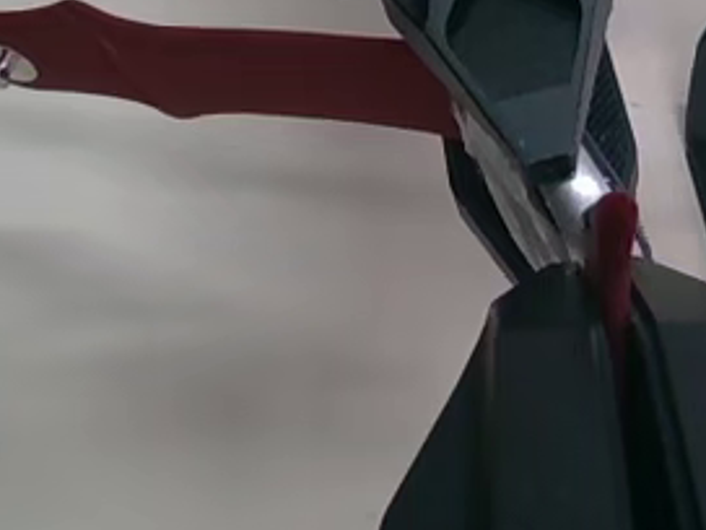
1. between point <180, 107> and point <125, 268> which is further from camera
Point <125, 268>.
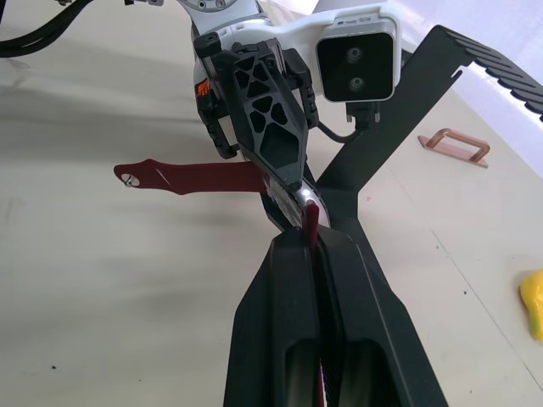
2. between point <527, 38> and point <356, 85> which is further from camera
Point <527, 38>.
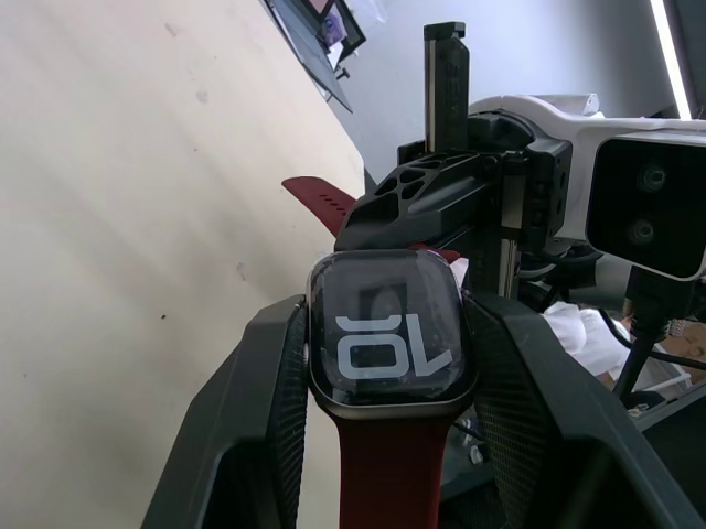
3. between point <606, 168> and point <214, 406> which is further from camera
Point <606, 168>.
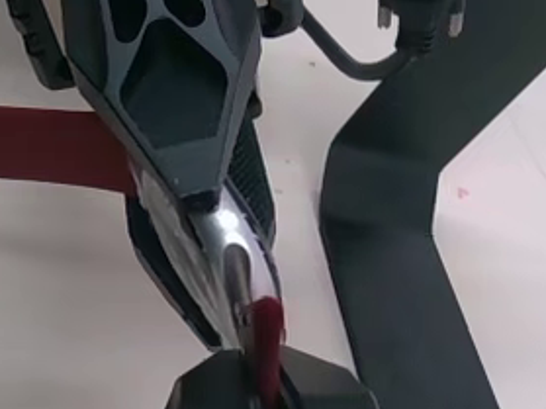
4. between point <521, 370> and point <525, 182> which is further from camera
Point <525, 182>.
